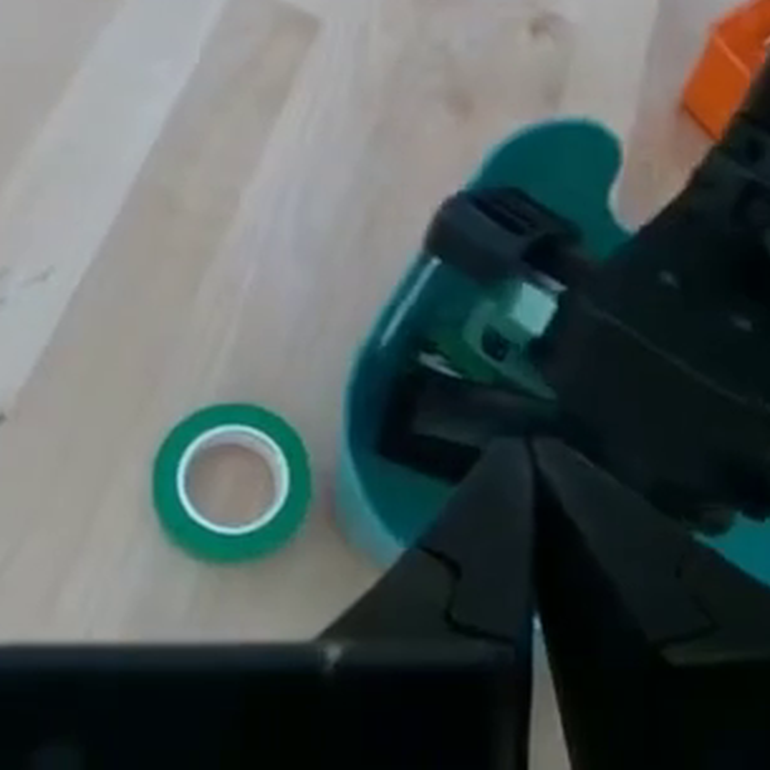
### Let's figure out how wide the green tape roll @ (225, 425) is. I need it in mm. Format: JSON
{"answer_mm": 59}

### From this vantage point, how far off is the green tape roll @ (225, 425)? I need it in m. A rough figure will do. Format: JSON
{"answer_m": 0.33}

